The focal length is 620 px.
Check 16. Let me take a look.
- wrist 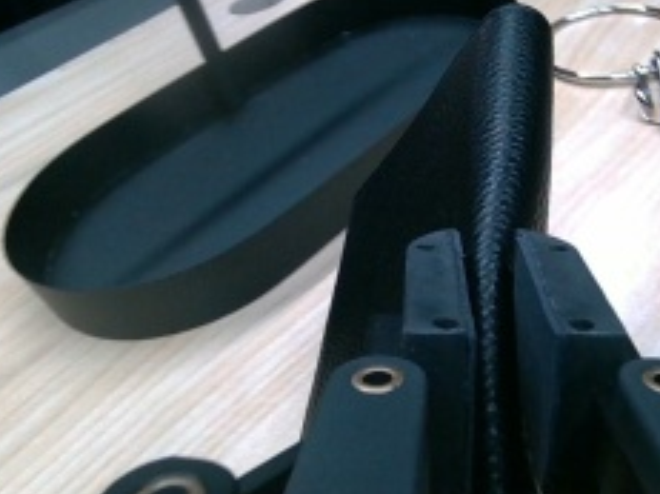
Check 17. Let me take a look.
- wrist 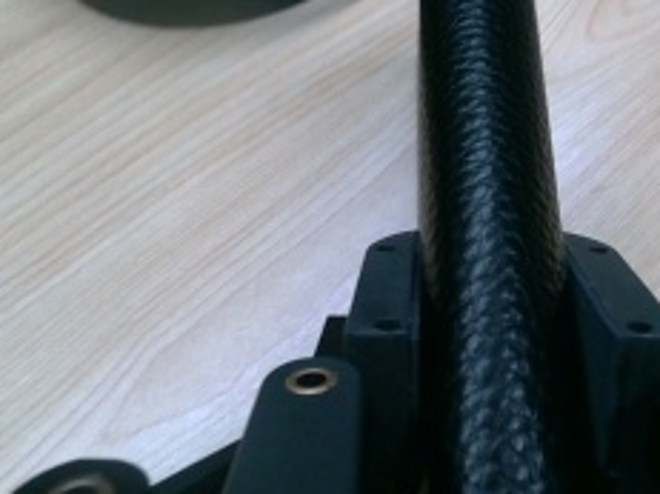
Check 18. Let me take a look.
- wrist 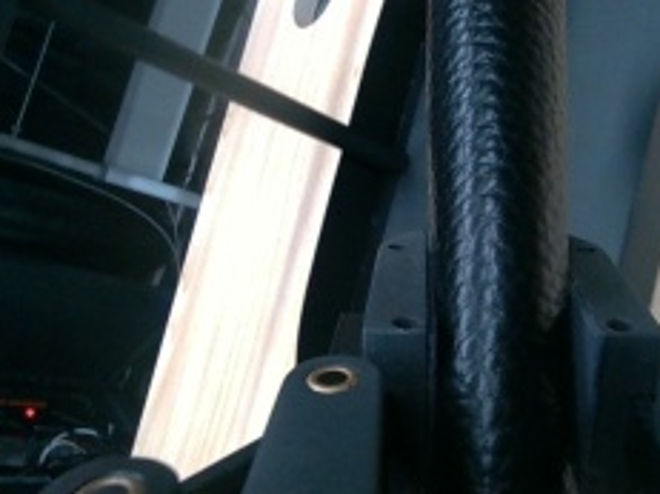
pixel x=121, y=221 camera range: 1.766 metres
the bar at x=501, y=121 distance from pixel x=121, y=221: 1.772 metres
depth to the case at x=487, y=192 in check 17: 0.089 metres
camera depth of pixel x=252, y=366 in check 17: 0.174 metres
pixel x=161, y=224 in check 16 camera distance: 0.327 metres
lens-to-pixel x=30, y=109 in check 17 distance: 0.238 metres
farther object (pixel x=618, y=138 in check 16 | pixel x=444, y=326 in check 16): Pixel x=618, y=138 in check 16
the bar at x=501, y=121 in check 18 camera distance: 0.089 metres
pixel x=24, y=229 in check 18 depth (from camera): 1.687 metres
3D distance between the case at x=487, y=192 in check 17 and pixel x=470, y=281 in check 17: 0.014 metres
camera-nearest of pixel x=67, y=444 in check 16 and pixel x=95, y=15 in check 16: Pixel x=67, y=444 in check 16
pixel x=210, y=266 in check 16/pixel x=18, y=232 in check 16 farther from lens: Pixel x=18, y=232 in check 16
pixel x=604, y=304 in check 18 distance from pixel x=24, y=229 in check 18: 1.791 metres
